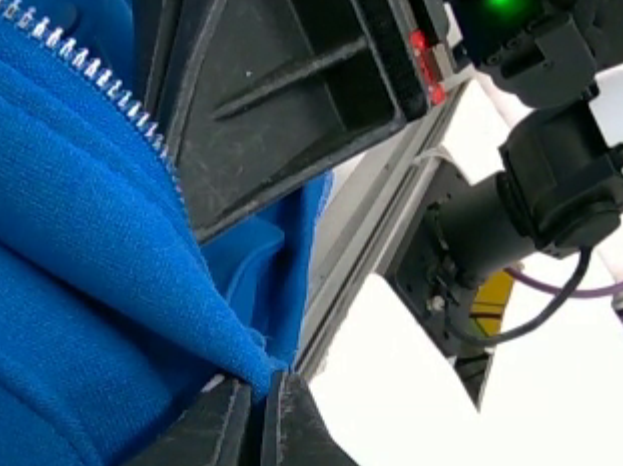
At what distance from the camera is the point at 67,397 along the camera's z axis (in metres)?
0.12

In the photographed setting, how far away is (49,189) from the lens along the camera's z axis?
119 millimetres

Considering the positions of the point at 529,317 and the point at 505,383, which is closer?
the point at 505,383

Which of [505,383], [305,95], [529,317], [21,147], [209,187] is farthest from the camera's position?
[529,317]

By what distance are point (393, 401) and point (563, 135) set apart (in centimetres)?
19.3

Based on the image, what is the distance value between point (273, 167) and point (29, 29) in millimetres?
78

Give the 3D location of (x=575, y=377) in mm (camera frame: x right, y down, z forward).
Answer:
(229, 125, 679)

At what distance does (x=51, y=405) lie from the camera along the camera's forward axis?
121 mm

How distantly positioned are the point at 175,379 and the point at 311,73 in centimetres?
9.5

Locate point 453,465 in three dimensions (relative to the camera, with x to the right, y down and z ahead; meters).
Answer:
(0.084, 0.138, 0.458)

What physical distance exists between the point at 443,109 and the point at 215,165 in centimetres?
63.0

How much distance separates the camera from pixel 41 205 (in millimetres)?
119

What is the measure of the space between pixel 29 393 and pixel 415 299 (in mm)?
403

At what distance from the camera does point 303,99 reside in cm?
19.9

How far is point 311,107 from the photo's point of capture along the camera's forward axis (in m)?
0.20

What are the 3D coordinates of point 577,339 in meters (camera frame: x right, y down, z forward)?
(0.246, 0.099, 0.726)

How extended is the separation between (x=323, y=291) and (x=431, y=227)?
13.7 cm

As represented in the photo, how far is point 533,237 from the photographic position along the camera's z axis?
52.6 centimetres

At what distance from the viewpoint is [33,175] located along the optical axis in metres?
0.12

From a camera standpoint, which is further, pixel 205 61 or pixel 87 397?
pixel 205 61

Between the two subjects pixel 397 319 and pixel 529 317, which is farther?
pixel 529 317

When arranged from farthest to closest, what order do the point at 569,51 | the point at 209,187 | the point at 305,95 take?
the point at 569,51
the point at 305,95
the point at 209,187

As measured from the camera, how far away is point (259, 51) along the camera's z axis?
19.2 centimetres
